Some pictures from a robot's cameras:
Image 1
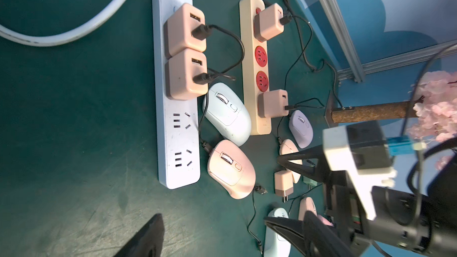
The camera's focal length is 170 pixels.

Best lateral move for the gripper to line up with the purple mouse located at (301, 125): right.
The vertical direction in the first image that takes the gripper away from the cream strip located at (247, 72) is down.
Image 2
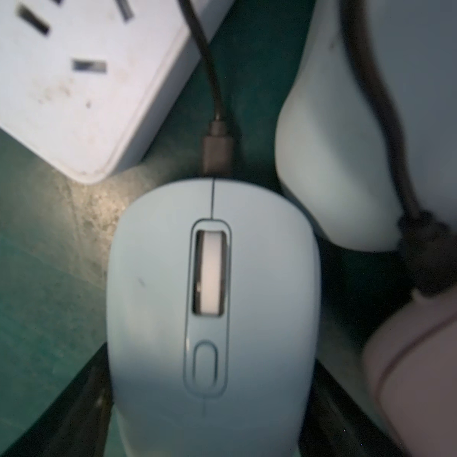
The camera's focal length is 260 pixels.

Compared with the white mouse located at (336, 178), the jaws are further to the left in the image.
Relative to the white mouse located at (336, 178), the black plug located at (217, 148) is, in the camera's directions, 1.0 inches left, 0.4 inches up and 0.7 inches forward.
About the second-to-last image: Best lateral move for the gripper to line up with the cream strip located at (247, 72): right.
